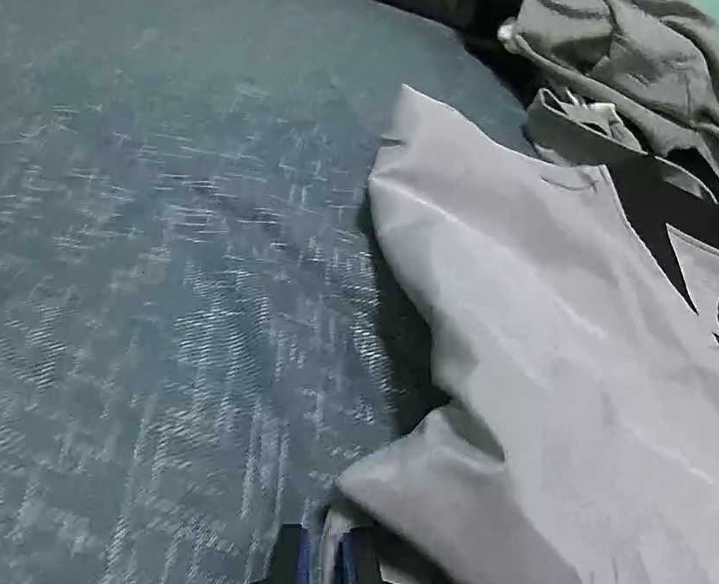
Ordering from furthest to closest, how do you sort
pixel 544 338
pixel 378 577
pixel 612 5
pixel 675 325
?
pixel 612 5 > pixel 675 325 > pixel 544 338 > pixel 378 577

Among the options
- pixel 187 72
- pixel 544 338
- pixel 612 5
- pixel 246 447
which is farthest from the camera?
pixel 612 5

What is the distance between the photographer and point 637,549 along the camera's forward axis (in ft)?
0.38

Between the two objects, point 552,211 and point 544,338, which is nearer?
point 544,338

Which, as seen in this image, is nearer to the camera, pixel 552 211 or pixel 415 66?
pixel 552 211

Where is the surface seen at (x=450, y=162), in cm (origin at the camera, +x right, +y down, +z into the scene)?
(3.6, -5.3, 20.8)

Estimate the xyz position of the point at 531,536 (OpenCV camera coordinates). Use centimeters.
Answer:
(3.8, 5.0, 10.0)

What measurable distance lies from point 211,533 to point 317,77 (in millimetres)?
310

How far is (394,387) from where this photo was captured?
0.538 feet

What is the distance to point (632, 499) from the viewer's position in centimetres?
12.8

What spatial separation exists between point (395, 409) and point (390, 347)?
2.5 cm

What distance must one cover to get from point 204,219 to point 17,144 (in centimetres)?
9.8

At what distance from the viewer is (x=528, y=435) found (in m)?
0.12

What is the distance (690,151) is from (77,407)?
0.53 metres

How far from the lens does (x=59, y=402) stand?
0.12 m

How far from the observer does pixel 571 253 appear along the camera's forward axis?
0.20 m

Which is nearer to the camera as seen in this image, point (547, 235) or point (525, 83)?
point (547, 235)

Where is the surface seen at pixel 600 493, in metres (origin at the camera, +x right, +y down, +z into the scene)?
(0.064, 0.049, 0.122)

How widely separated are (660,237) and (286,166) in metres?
0.25

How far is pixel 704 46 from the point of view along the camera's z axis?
0.42 meters

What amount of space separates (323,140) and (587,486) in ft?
0.70

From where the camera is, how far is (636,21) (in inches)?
16.74

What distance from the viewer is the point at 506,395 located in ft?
0.42
